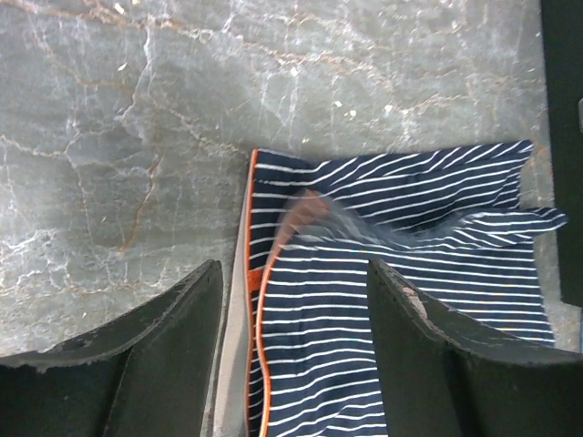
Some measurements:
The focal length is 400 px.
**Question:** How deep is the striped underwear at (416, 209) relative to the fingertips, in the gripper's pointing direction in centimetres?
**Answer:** It's 8 cm.

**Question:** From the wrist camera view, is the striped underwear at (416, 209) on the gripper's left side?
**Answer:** no

